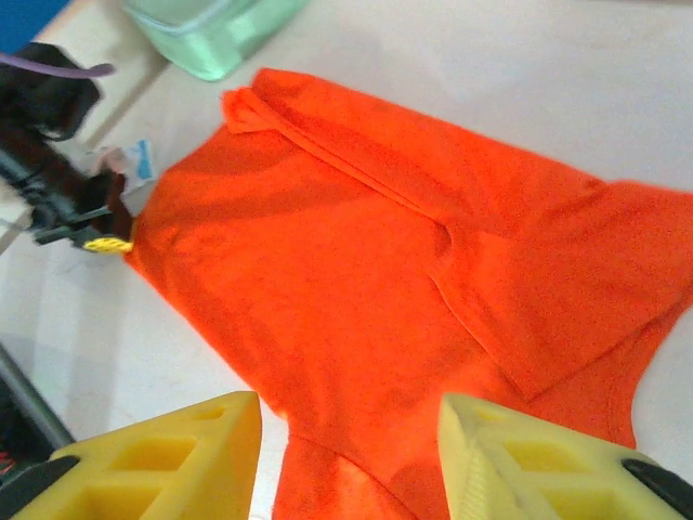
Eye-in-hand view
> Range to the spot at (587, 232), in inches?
about 14 inches
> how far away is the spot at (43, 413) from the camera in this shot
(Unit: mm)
about 466 millimetres
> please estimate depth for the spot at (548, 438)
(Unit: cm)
about 7 centimetres
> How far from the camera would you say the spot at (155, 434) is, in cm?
about 7 centimetres
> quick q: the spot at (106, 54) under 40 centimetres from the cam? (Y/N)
N
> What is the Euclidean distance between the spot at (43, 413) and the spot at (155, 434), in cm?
about 52 centimetres
